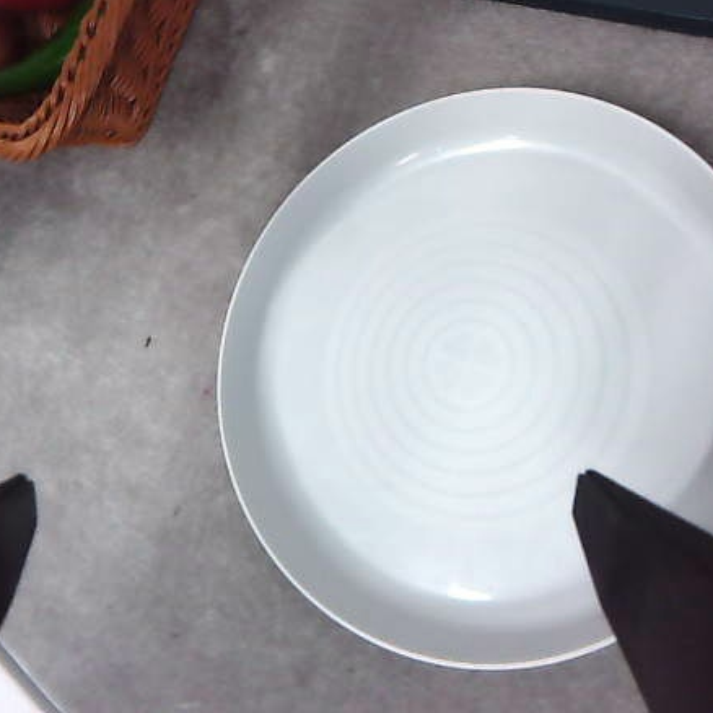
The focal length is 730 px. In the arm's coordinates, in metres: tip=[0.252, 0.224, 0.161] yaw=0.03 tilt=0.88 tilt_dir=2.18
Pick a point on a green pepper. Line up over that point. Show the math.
Green pepper: pixel (36, 70)
Where the gripper would land: (538, 534)
Gap right in the image ≈ -0.201 m
Gap up in the image ≈ 0.213 m
Image right, in the arm's axes = (cos(yaw), sin(yaw)) = (cos(0.03), sin(0.03)) = (1.000, 0.030)
Image up, in the arm's axes = (-sin(yaw), cos(yaw)) = (-0.030, 1.000)
Move = gap right × image right + gap up × image up = -0.201 × (1.000, 0.030) + 0.213 × (-0.030, 1.000) = (-0.207, 0.207) m
Goal = tip + move = (0.252, 0.224) + (-0.207, 0.207) = (0.045, 0.431) m
Length of the move = √((-0.207)² + 0.207²) = 0.293 m
Lined up before the move (within 0.02 m)? 0.293 ≥ 0.02, so no
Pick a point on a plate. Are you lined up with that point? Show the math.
Plate: pixel (513, 293)
Where the gripper would land: (538, 534)
Gap right in the image ≈ 0.000 m
Gap up in the image ≈ 0.077 m
Image right, in the arm's axes = (cos(yaw), sin(yaw)) = (cos(0.03), sin(0.03)) = (1.000, 0.030)
Image up, in the arm's axes = (-sin(yaw), cos(yaw)) = (-0.030, 1.000)
Move = gap right × image right + gap up × image up = 0.000 × (1.000, 0.030) + 0.077 × (-0.030, 1.000) = (-0.002, 0.077) m
Goal = tip + move = (0.252, 0.224) + (-0.002, 0.077) = (0.250, 0.301) m
Length of the move = √((-0.002)² + 0.077²) = 0.077 m
Lined up (within 0.02 m)? 0.077 ≥ 0.02, so no
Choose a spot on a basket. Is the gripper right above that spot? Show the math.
Basket: pixel (101, 101)
Where the gripper would land: (538, 534)
Gap right in the image ≈ -0.160 m
Gap up in the image ≈ 0.184 m
Image right, in the arm's axes = (cos(yaw), sin(yaw)) = (cos(0.03), sin(0.03)) = (1.000, 0.030)
Image up, in the arm's axes = (-sin(yaw), cos(yaw)) = (-0.030, 1.000)
Move = gap right × image right + gap up × image up = -0.160 × (1.000, 0.030) + 0.184 × (-0.030, 1.000) = (-0.166, 0.179) m
Goal = tip + move = (0.252, 0.224) + (-0.166, 0.179) = (0.086, 0.403) m
Length of the move = √((-0.166)² + 0.179²) = 0.244 m
Lined up (within 0.02 m)? 0.244 ≥ 0.02, so no
